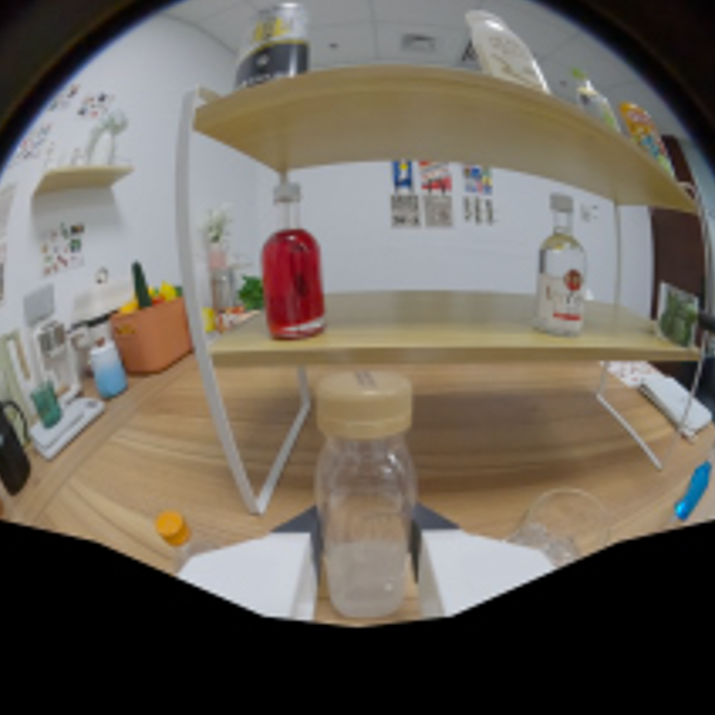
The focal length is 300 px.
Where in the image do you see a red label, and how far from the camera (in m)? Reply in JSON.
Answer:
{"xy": [561, 274], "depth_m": 0.149}

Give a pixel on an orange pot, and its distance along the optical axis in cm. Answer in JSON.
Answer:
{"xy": [150, 332], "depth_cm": 51.5}

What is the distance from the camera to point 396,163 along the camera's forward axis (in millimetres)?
1633

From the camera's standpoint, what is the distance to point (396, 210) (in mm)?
1757

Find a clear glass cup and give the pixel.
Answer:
(561, 527)

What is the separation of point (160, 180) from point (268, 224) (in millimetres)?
1065

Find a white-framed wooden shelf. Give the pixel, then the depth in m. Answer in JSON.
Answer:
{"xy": [436, 328], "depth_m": 0.185}

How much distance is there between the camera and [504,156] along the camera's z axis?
0.729 ft

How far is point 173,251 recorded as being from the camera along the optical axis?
103.1 cm

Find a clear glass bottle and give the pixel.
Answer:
(365,497)

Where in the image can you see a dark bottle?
(278, 48)

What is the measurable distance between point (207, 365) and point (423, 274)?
1.894m

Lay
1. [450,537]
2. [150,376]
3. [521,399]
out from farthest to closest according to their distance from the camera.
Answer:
[150,376] > [521,399] > [450,537]

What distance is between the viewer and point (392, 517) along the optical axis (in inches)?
3.89

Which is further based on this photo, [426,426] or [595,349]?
[426,426]

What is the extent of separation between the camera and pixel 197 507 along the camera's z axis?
0.231 metres

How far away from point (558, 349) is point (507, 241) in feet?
6.578

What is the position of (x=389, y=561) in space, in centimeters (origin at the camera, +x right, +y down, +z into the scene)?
(1.3, 8.4, 10.0)

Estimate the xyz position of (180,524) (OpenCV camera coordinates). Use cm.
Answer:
(-9.1, 8.5, 11.2)

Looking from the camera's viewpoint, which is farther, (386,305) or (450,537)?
(386,305)

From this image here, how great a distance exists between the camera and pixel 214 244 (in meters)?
1.196

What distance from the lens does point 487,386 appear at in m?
0.440
